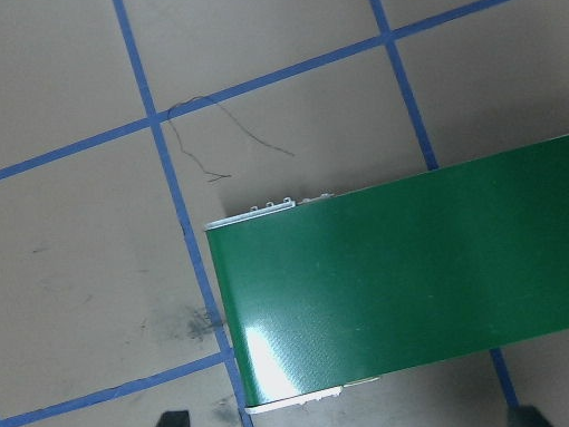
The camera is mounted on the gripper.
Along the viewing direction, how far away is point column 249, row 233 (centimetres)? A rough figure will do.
Approximately 43 cm
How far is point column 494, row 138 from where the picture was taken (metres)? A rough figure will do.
Approximately 0.48 m
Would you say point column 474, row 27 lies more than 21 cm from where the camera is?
Yes
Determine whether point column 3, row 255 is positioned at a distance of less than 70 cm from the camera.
Yes
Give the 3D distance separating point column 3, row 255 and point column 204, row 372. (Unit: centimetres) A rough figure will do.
Approximately 23 cm
